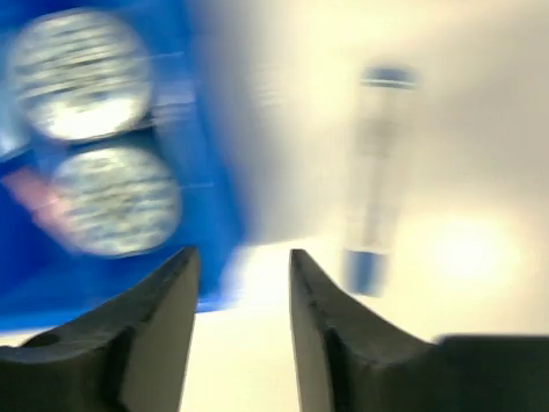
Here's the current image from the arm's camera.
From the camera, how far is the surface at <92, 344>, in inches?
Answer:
2.9
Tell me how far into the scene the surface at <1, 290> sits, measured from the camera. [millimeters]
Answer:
298
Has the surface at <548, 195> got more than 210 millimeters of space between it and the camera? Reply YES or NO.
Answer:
YES
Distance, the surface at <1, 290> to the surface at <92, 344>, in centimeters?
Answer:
27.6
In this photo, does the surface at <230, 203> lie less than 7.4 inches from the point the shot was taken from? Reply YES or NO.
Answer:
NO
